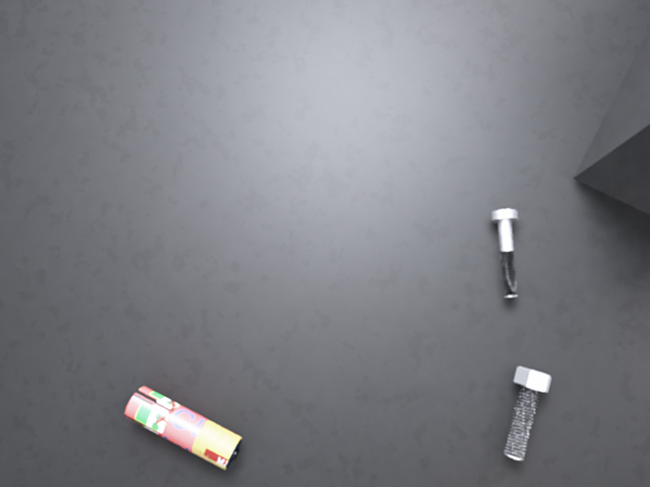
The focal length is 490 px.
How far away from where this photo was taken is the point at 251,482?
0.215m

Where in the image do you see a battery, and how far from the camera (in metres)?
(183,427), 0.207 metres

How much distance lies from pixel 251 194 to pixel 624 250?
172mm

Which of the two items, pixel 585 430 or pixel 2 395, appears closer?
pixel 585 430

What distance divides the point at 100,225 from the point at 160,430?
0.334 feet

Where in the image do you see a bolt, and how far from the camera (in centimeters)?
[524, 409], 20.3 centimeters

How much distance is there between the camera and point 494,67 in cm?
23.8

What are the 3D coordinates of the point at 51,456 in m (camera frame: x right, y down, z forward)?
(-0.125, 0.097, 0.224)

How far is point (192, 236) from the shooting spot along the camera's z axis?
0.772 ft

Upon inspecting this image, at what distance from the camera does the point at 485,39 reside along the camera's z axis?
240 mm

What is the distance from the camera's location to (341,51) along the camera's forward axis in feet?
0.805

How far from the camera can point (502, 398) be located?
0.212 m

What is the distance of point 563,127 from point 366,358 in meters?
0.141

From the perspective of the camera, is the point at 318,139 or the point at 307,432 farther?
the point at 318,139

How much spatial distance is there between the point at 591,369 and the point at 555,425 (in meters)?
0.029

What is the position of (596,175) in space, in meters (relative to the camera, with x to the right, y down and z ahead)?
(0.117, -0.029, 0.212)

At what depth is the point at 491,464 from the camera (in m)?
0.208

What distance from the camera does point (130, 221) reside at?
239 millimetres

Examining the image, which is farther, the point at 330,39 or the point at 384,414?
the point at 330,39
